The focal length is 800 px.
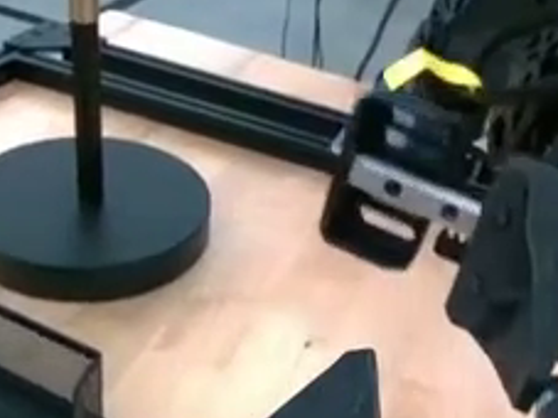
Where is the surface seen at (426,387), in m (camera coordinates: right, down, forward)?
(0.086, 0.104, 0.454)

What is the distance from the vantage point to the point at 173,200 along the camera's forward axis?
1.781 feet

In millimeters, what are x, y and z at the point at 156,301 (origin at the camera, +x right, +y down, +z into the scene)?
(-72, 56, 498)

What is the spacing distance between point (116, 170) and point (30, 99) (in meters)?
0.161

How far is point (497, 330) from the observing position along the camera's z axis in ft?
0.690

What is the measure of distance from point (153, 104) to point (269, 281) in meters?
0.224

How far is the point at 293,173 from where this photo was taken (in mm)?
636

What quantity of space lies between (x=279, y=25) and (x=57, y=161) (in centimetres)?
269.6

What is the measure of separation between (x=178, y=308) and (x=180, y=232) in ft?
0.165

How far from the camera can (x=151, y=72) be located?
72.2 cm

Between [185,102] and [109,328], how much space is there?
26.2 centimetres

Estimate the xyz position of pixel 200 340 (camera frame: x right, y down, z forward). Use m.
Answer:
(-0.044, 0.076, 0.473)

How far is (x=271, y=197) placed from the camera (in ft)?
1.979

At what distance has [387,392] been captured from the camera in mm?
449

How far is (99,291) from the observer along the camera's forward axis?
490mm

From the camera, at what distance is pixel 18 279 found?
19.26 inches

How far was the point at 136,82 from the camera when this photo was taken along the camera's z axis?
714mm
